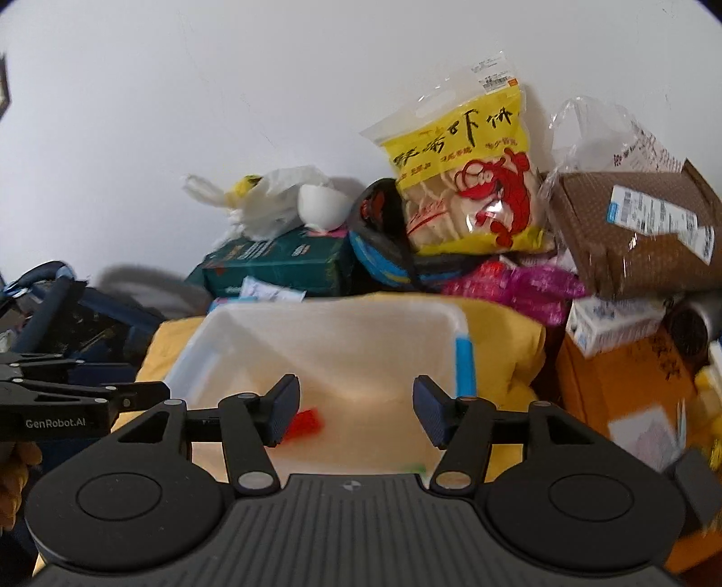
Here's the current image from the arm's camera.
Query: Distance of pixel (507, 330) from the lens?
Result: about 336 mm
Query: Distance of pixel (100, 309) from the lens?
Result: about 621 mm
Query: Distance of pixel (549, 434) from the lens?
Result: about 75 mm
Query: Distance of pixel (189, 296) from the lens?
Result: about 920 mm
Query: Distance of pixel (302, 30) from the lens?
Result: about 423 mm
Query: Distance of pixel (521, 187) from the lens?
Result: about 374 mm
